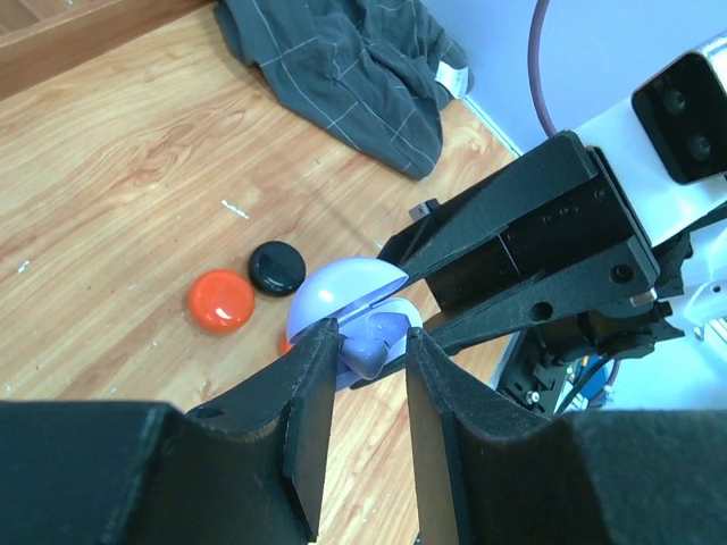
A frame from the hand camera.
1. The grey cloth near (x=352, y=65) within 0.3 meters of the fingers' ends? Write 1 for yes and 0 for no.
0
